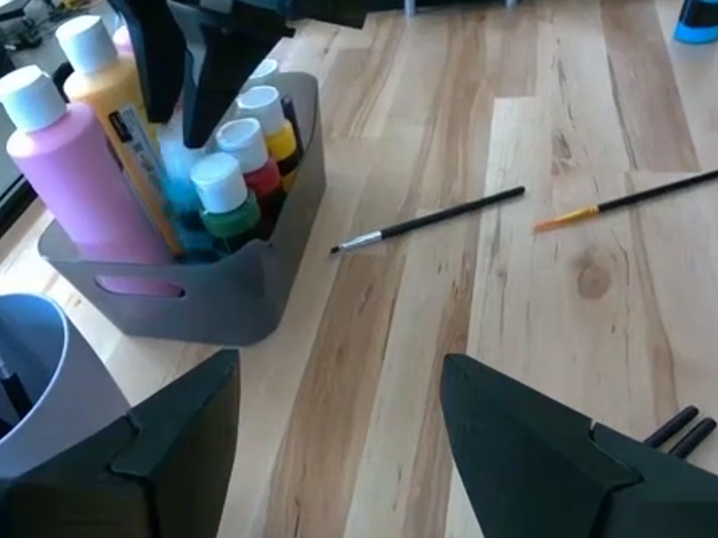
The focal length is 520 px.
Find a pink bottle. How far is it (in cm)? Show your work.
Position in the image: (58, 150)
Endpoints: (39, 195), (114, 154)
Size in pixels = √((114 - 39)² + (195 - 154)²) = 85 px
Actual size ≈ 4.5 cm
Depth = focal length × actual size / size in pixels = 520 × 4.5 / 85 = 27.5 cm
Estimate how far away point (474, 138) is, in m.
0.413
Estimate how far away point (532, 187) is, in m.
0.362
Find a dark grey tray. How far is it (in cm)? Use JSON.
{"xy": [227, 312], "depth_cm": 30.0}
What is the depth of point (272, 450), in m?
0.275
